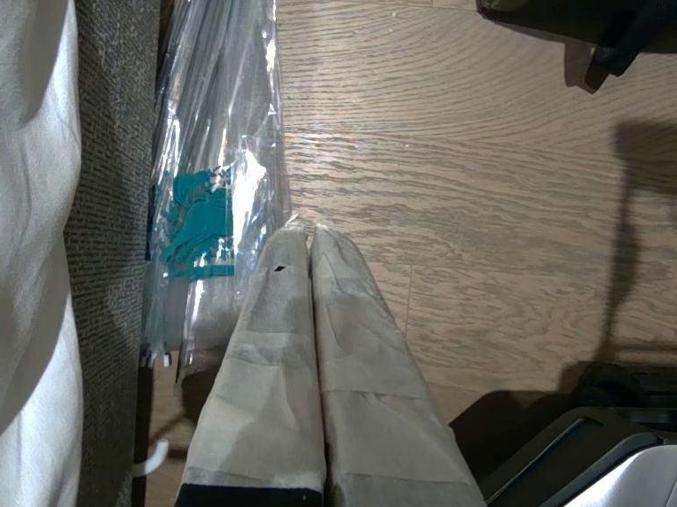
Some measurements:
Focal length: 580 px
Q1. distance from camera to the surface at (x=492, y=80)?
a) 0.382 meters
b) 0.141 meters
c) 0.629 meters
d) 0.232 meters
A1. c

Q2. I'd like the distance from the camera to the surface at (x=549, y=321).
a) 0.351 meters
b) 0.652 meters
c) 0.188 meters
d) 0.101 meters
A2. b

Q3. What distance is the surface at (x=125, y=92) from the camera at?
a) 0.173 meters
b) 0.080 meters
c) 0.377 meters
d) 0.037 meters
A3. c

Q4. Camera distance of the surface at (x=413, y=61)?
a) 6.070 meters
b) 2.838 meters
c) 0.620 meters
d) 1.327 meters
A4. c

